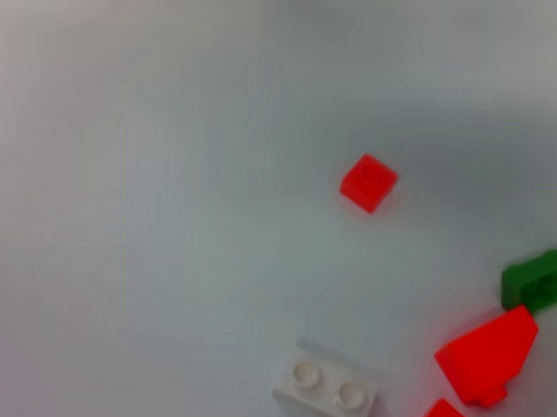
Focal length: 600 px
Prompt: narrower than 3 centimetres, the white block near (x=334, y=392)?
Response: yes

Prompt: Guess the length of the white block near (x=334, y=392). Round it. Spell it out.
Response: three centimetres

